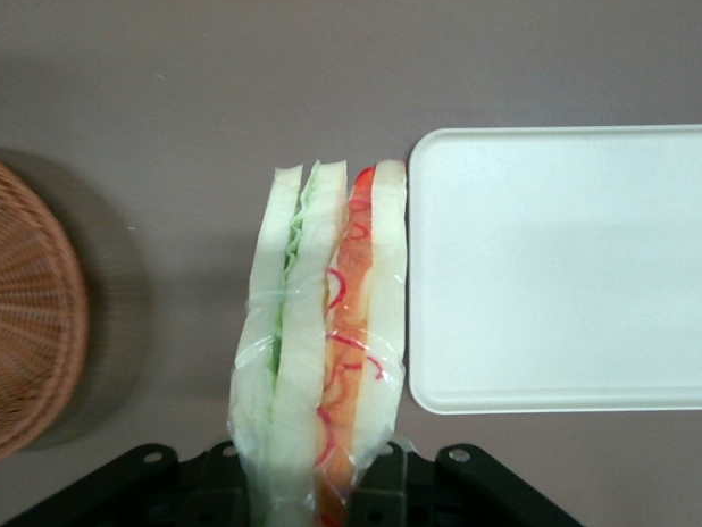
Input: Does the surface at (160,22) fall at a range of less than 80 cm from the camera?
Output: Yes.
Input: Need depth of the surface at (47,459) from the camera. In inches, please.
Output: 17.3 in.
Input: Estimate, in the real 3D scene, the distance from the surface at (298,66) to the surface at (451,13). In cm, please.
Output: 14.3 cm.
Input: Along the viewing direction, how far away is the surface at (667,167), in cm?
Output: 39.9 cm.
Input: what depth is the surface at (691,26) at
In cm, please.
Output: 38.8 cm.
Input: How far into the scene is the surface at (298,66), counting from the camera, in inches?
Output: 15.6 in.
